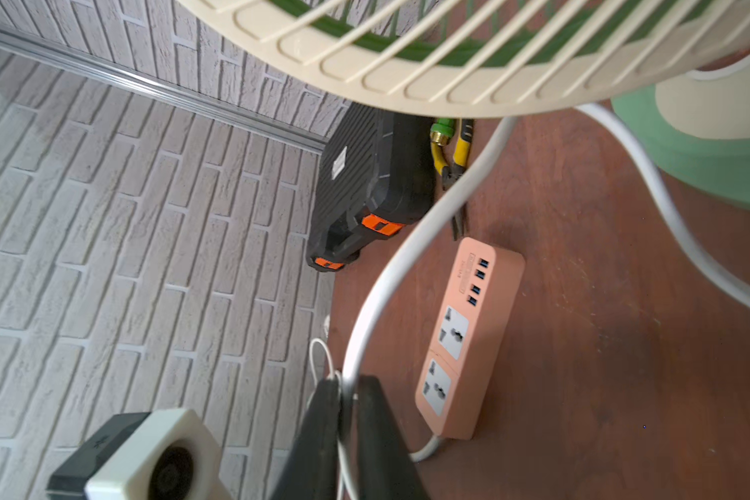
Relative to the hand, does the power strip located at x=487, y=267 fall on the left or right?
right
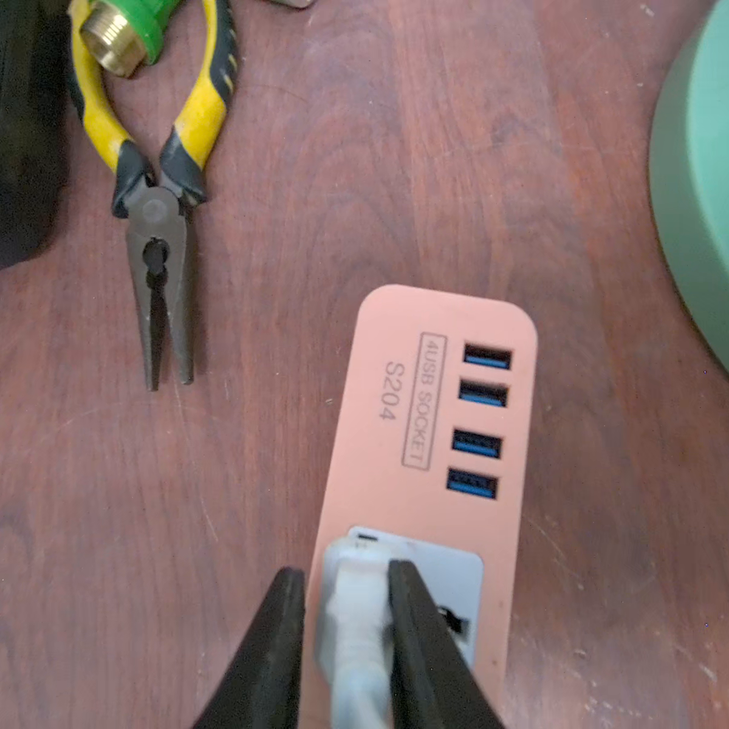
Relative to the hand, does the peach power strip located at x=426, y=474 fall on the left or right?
right
